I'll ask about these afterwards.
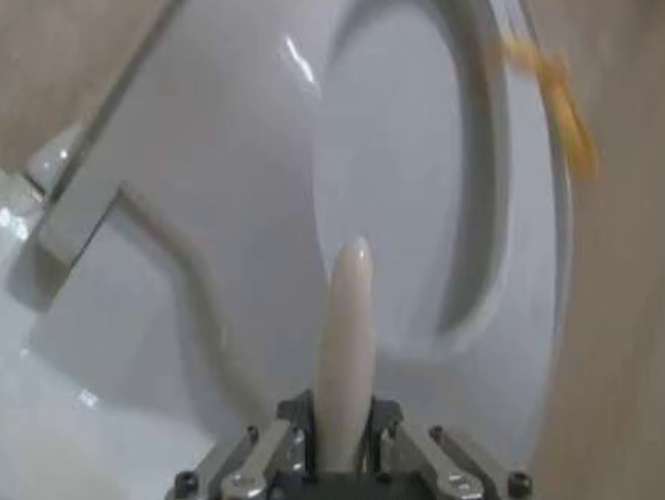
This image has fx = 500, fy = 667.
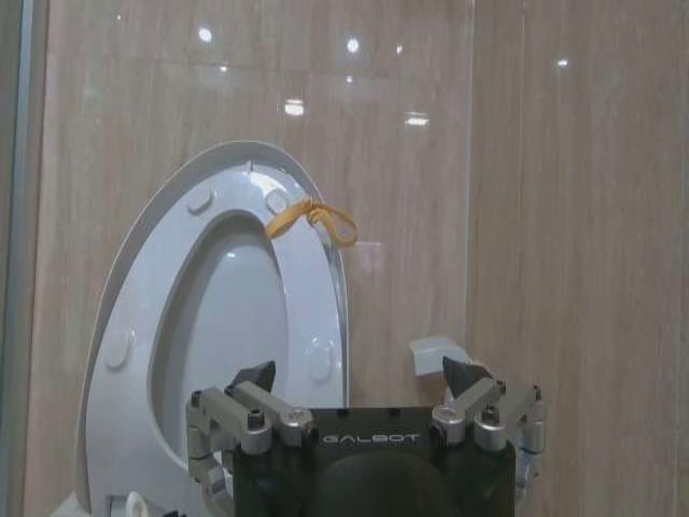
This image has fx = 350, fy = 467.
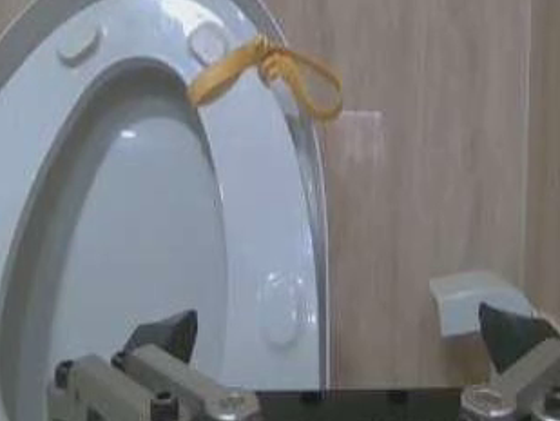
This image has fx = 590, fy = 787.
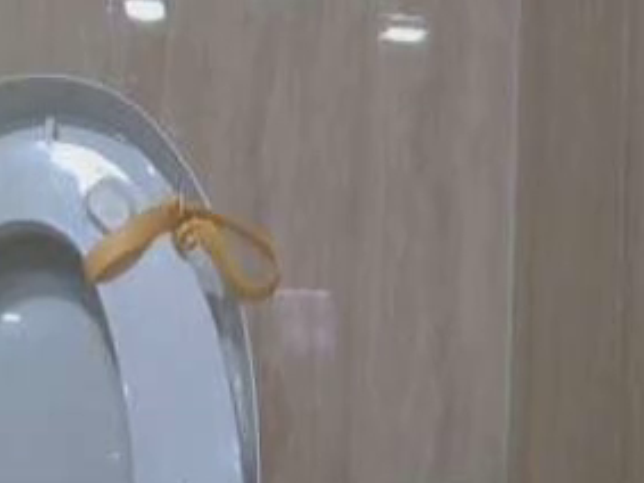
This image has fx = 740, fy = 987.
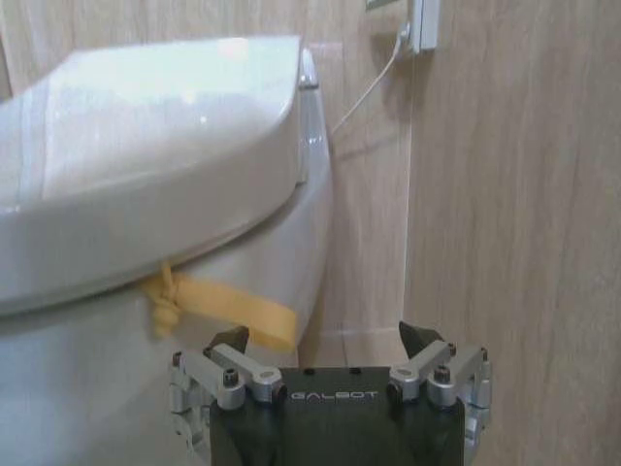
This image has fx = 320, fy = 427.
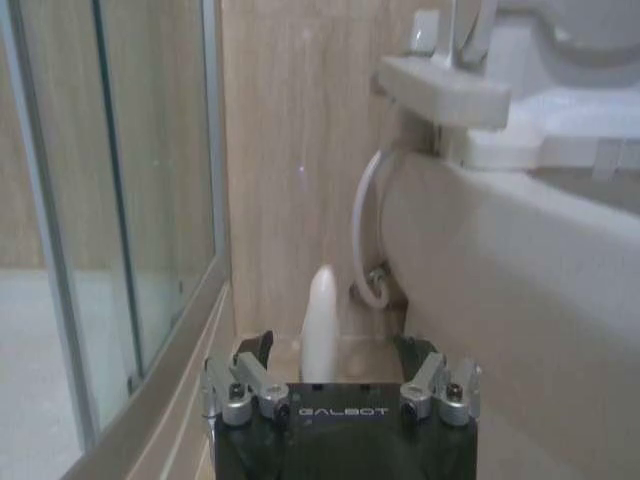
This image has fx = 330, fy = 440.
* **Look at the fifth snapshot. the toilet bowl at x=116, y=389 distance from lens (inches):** 8.5
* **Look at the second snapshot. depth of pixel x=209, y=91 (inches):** 28.8
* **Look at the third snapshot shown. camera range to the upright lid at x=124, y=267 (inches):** 23.1
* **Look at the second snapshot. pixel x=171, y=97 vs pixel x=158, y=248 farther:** pixel x=171, y=97
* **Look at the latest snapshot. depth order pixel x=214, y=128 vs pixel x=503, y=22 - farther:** pixel x=214, y=128
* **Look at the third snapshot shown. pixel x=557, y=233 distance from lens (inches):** 23.2
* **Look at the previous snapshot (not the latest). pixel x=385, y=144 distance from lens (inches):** 28.0
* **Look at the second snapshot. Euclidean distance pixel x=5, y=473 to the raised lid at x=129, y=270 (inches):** 17.3
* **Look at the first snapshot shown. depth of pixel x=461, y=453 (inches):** 5.7
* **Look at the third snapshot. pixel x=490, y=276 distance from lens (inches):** 24.9
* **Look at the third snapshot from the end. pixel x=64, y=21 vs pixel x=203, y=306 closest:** pixel x=203, y=306
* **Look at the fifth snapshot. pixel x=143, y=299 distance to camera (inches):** 8.6
